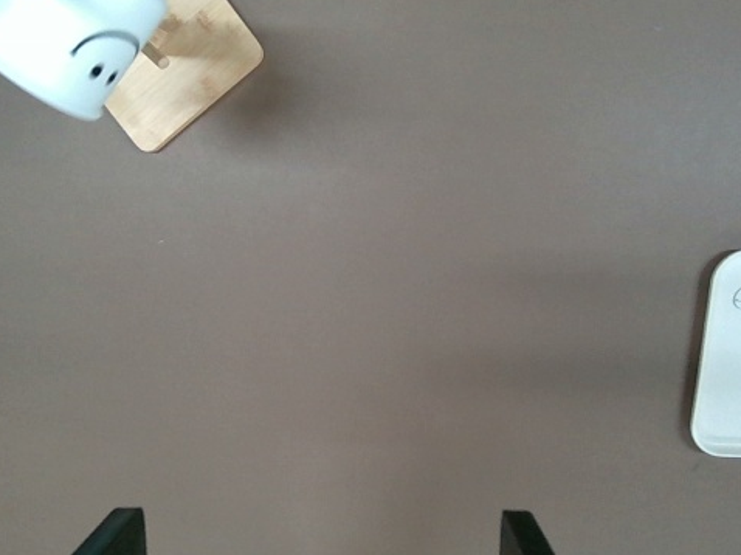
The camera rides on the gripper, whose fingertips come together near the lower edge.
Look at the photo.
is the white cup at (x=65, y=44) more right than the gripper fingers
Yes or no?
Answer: no
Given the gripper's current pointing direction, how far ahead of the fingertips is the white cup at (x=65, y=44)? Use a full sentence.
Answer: Projected onto the approach axis, the distance from the fingertips to the white cup at (x=65, y=44) comes to 17.4 centimeters.
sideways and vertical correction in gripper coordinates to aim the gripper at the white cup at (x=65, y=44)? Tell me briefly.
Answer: You'd move 14.9 centimeters to the left and 19.4 centimeters up.
